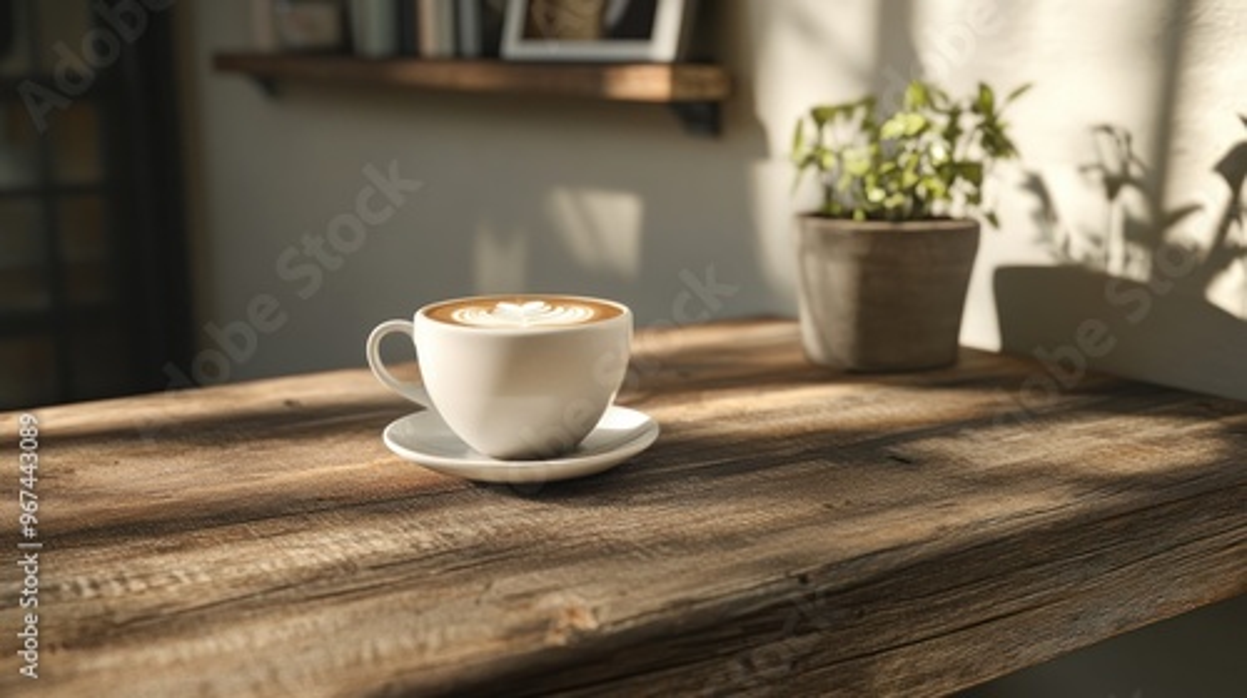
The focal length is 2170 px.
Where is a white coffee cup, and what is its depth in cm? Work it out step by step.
Position in the image: (515, 367)
Opposite edges: (370, 365), (627, 367)
Span in the image = sqrt((627 - 370)^2 + (367 - 365)^2) = 257 px
Real span ≈ 14.4 cm
Depth = focal length * real span / span in the image = 2170 * 14.4 / 257 = 121.6 cm
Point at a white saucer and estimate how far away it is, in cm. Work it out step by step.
Position in the image: (477, 467)
Opposite edges: (390, 449), (657, 437)
Span in the image = sqrt((657 - 390)^2 + (449 - 437)^2) = 267 px
Real span ≈ 15.5 cm
Depth = focal length * real span / span in the image = 2170 * 15.5 / 267 = 126.0 cm
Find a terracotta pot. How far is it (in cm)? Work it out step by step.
Position in the image: (884, 292)
Opposite edges: (801, 305), (968, 277)
Span in the image = sqrt((968 - 801)^2 + (305 - 277)^2) = 169 px
Real span ≈ 11.6 cm
Depth = focal length * real span / span in the image = 2170 * 11.6 / 169 = 148.9 cm
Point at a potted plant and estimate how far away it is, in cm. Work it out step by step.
Position in the image: (894, 223)
Opposite edges: (856, 370), (929, 83)
Span in the image = sqrt((929 - 856)^2 + (370 - 83)^2) = 296 px
Real span ≈ 20.4 cm
Depth = focal length * real span / span in the image = 2170 * 20.4 / 296 = 149.6 cm
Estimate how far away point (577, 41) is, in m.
1.906
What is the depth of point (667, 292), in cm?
193.0
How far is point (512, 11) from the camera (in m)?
1.986
